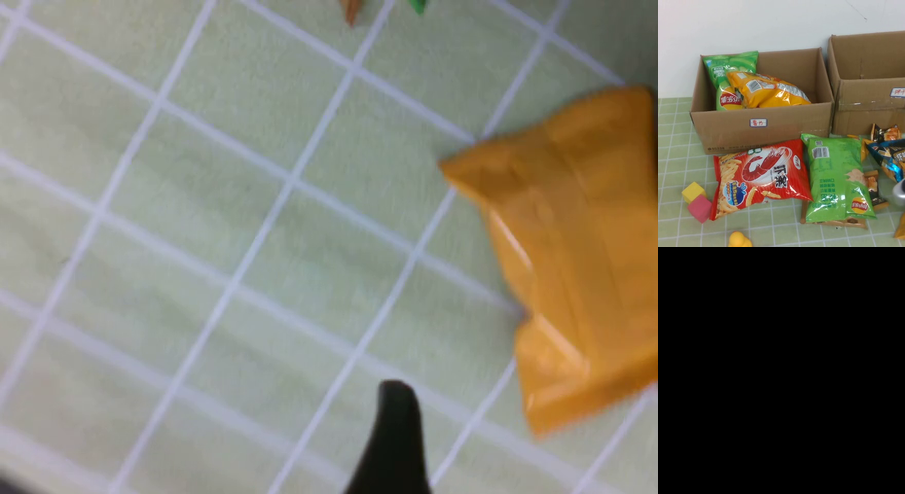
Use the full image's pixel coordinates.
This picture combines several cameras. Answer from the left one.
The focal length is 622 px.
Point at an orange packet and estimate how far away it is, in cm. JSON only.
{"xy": [576, 268], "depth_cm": 18.7}
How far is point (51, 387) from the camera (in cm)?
21.0
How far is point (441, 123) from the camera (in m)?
0.20
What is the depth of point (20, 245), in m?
0.20
